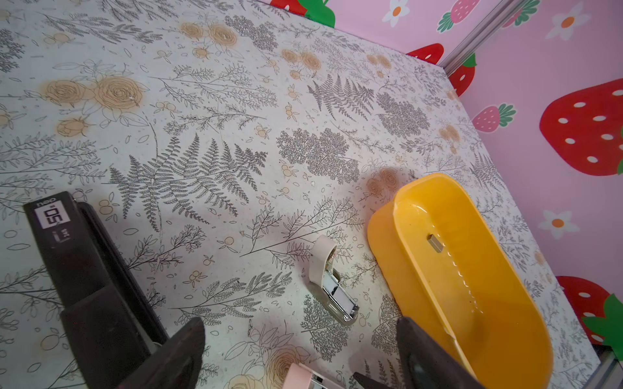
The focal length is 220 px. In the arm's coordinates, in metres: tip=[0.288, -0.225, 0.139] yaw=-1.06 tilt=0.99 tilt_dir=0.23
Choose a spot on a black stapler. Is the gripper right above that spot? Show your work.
Black stapler: pixel (77, 269)
Where the gripper would land: (246, 325)
Error right in the image ≈ -0.116 m
Error up in the image ≈ 0.032 m
Image right, in the arm's axes = (cos(yaw), sin(yaw)) = (cos(-1.06), sin(-1.06)) = (0.489, -0.872)
Image up, in the arm's axes = (-sin(yaw), cos(yaw)) = (0.872, 0.489)
Move = error right · image right + error up · image up = -0.116 · (0.489, -0.872) + 0.032 · (0.872, 0.489) = (-0.029, 0.117) m
Goal = tip + move = (0.288, -0.225) + (-0.029, 0.117) = (0.259, -0.108) m
Distance to move = √((-0.029)² + 0.117²) = 0.121 m
Lined up (within 0.02 m)? 0.121 ≥ 0.02, so no
